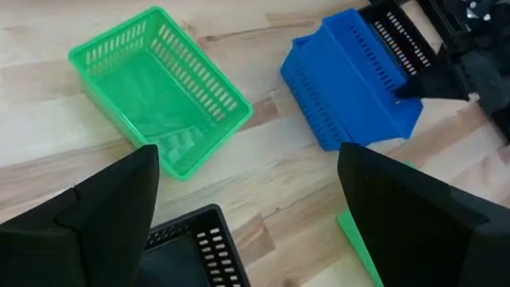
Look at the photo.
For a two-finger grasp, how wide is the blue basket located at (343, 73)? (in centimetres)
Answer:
Maybe 13.2 centimetres.
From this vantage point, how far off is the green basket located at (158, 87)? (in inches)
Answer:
I'd say 15.1 inches.
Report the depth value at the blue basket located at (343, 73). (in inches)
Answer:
15.2 inches or so.
